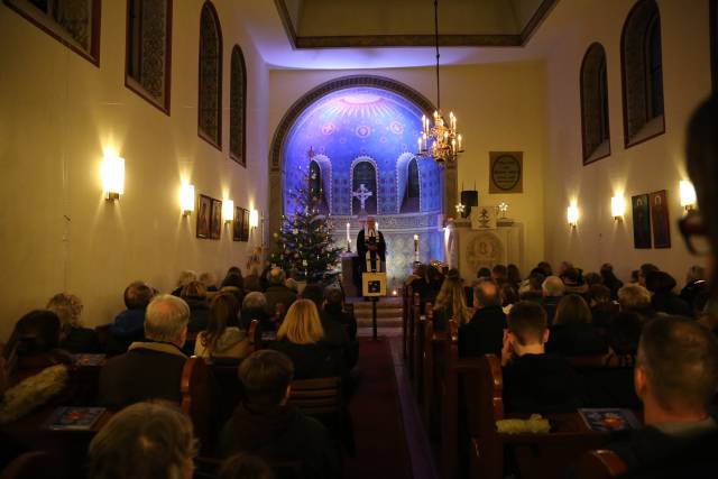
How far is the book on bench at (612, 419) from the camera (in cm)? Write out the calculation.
Edges: (582, 419), (639, 419)
Actual span: about 25.7 cm
Span in the image = 639 - 582 = 57 px
Focal length: about 510 px
Distance = focal length * actual span / span in the image = 510 * 25.7 / 57 = 229.9 cm
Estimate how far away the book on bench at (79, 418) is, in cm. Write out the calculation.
Edges: (46, 419), (100, 419)
Actual span: about 26.0 cm
Span in the image = 100 - 46 = 54 px
Distance = focal length * actual span / span in the image = 510 * 26.0 / 54 = 245.6 cm
